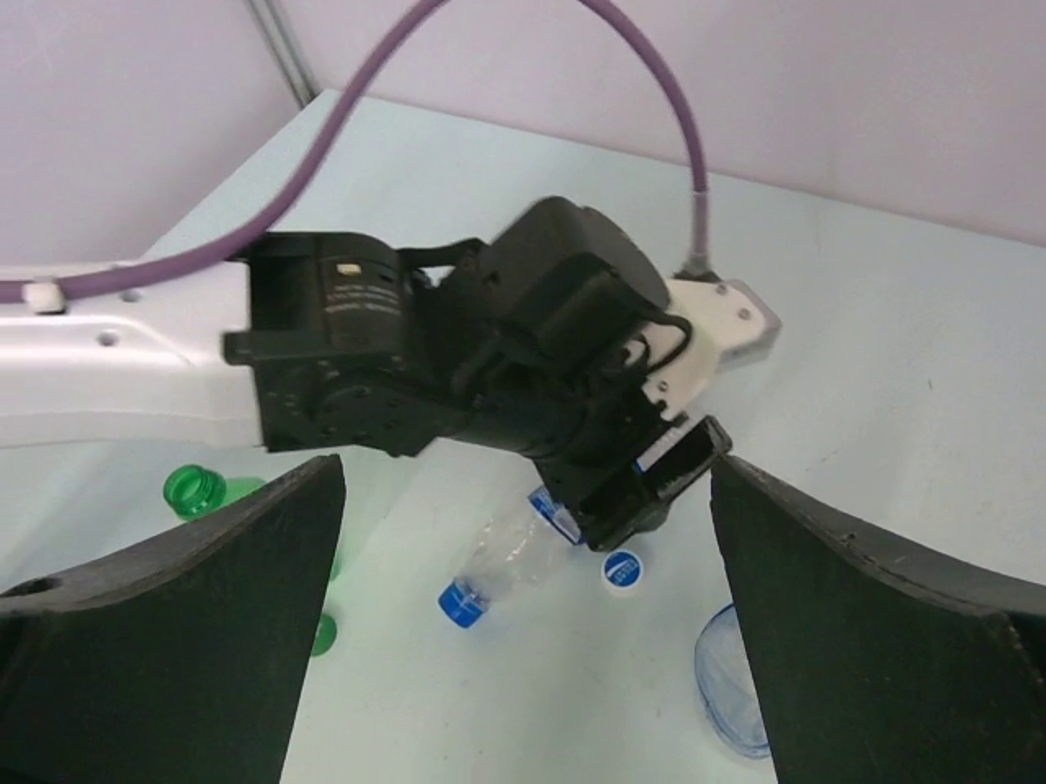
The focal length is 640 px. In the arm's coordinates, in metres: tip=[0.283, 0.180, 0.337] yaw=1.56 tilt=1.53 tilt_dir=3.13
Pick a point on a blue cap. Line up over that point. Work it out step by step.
Blue cap: pixel (463, 605)
Where the gripper would land: (615, 720)
Offset right in the picture ≈ -0.096 m
Offset up in the picture ≈ 0.071 m
Picture right, in the arm's axes = (cos(yaw), sin(yaw)) = (cos(1.56), sin(1.56)) = (0.011, 1.000)
Picture up, in the arm's axes = (-sin(yaw), cos(yaw)) = (-1.000, 0.011)
Move = offset right × picture right + offset up × picture up = -0.096 × (0.011, 1.000) + 0.071 × (-1.000, 0.011) = (-0.072, -0.095) m
Goal = tip + move = (0.283, 0.180) + (-0.072, -0.095) = (0.211, 0.085) m
Distance to move = √((-0.072)² + (-0.095)²) = 0.119 m
Lined up already (within 0.02 m)? 0.119 ≥ 0.02, so no
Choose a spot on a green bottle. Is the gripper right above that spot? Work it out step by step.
Green bottle: pixel (198, 490)
Where the gripper would land: (615, 720)
Offset right in the picture ≈ -0.220 m
Offset up in the picture ≈ 0.101 m
Picture right, in the arm's axes = (cos(yaw), sin(yaw)) = (cos(1.56), sin(1.56)) = (0.011, 1.000)
Picture up, in the arm's axes = (-sin(yaw), cos(yaw)) = (-1.000, 0.011)
Move = offset right × picture right + offset up × picture up = -0.220 × (0.011, 1.000) + 0.101 × (-1.000, 0.011) = (-0.103, -0.219) m
Goal = tip + move = (0.283, 0.180) + (-0.103, -0.219) = (0.180, -0.039) m
Distance to move = √((-0.103)² + (-0.219)²) = 0.242 m
Lined up (within 0.02 m)? 0.242 ≥ 0.02, so no
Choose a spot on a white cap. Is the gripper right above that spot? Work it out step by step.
White cap: pixel (623, 567)
Where the gripper would land: (615, 720)
Offset right in the picture ≈ 0.014 m
Offset up in the picture ≈ 0.094 m
Picture right, in the arm's axes = (cos(yaw), sin(yaw)) = (cos(1.56), sin(1.56)) = (0.011, 1.000)
Picture up, in the arm's axes = (-sin(yaw), cos(yaw)) = (-1.000, 0.011)
Move = offset right × picture right + offset up × picture up = 0.014 × (0.011, 1.000) + 0.094 × (-1.000, 0.011) = (-0.094, 0.015) m
Goal = tip + move = (0.283, 0.180) + (-0.094, 0.015) = (0.189, 0.195) m
Distance to move = √((-0.094)² + 0.015²) = 0.095 m
Lined up (within 0.02 m)? 0.095 ≥ 0.02, so no
